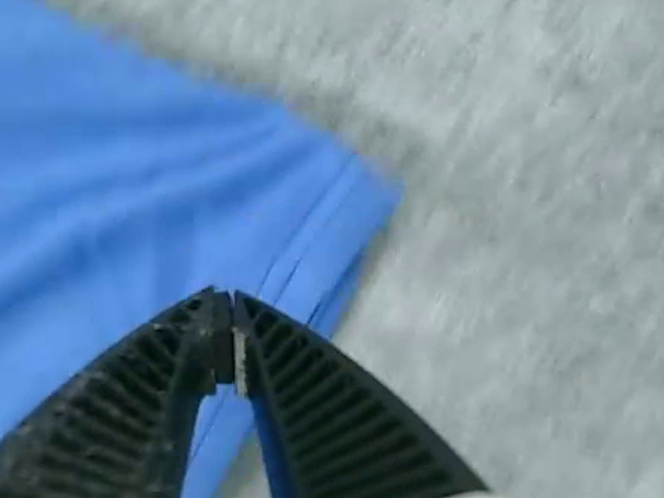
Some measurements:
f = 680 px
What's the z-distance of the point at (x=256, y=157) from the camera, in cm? 19.9 centimetres.
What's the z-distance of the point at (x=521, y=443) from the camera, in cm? 25.0 centimetres.
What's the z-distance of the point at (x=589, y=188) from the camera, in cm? 22.3 centimetres.
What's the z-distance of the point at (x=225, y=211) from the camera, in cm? 20.3 centimetres.
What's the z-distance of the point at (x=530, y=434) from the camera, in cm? 25.0 centimetres.
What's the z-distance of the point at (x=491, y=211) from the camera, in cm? 21.9 centimetres.
